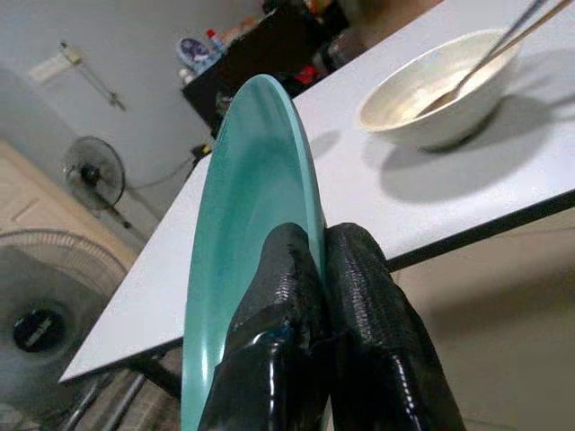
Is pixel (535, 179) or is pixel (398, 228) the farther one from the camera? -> Farther: pixel (398, 228)
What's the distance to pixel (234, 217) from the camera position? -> About 23.1 cm.
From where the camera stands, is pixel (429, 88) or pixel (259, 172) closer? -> Pixel (259, 172) is closer.
